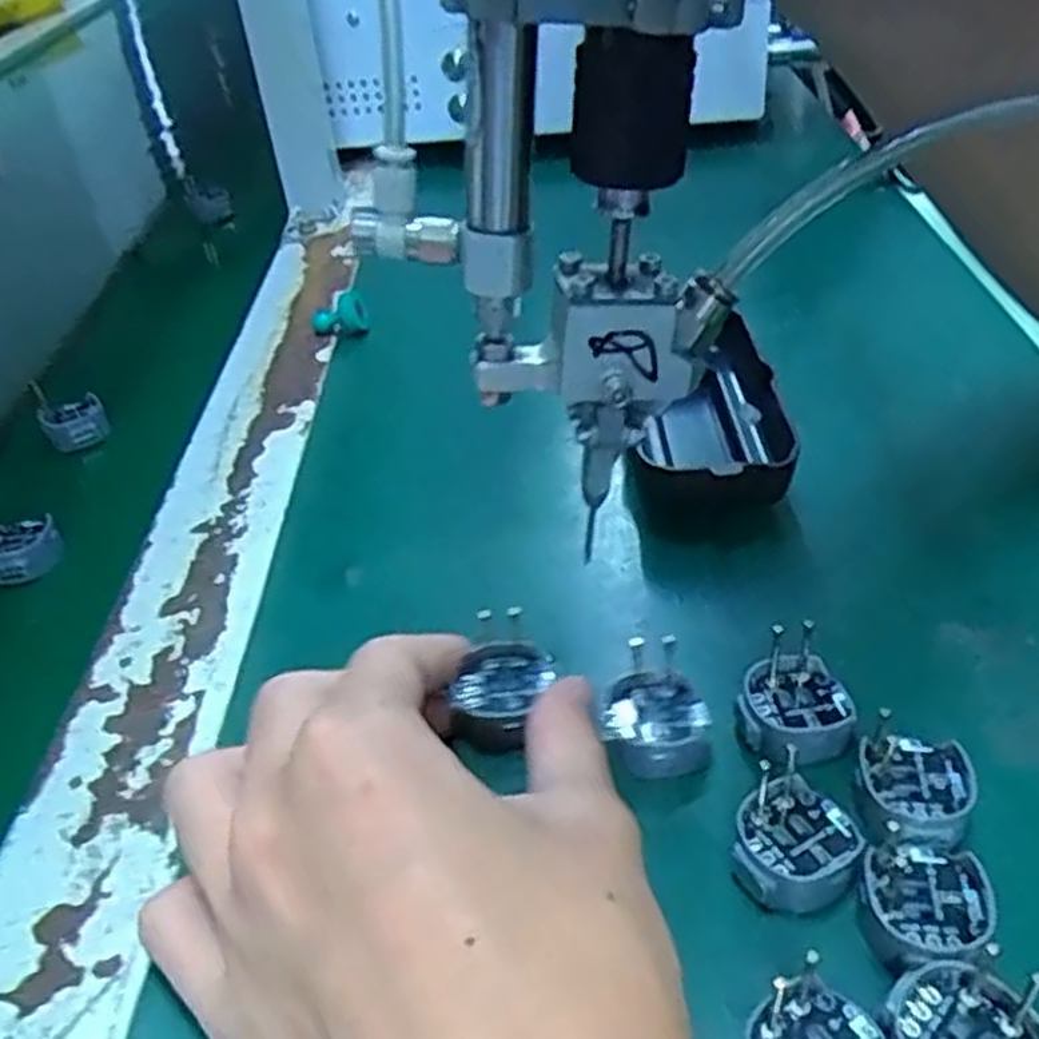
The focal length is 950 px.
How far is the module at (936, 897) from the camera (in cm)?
20.1
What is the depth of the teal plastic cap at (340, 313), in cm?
43.9
